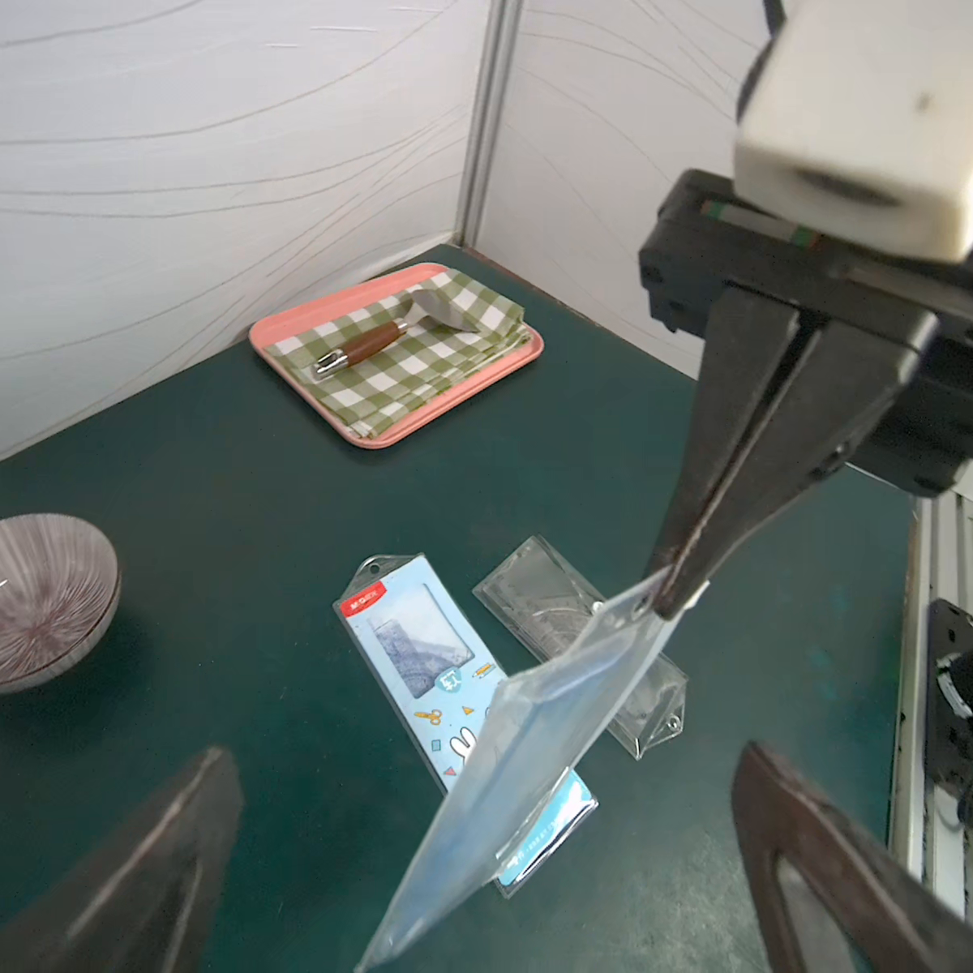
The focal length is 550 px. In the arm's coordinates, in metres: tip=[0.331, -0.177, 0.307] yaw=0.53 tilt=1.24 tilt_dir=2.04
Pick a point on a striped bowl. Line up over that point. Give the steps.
Striped bowl: at (2, 613)
Spot straight below the gripper: (387, 955)
Offset right in the image ≈ -0.269 m
Offset up in the image ≈ 0.153 m
Image right, in the arm's axes = (cos(yaw), sin(yaw)) = (cos(0.53), sin(0.53)) = (0.863, 0.506)
Image up, in the arm's axes = (-sin(yaw), cos(yaw)) = (-0.506, 0.863)
Move = offset right × image right + offset up × image up = -0.269 × (0.863, 0.506) + 0.153 × (-0.506, 0.863) = (-0.310, -0.004) m
Goal = tip + move = (0.331, -0.177) + (-0.310, -0.004) = (0.021, -0.181) m
Length of the move = √((-0.310)² + (-0.004)²) = 0.310 m
Lined up to begin with (within 0.02 m)? 0.310 ≥ 0.02, so no
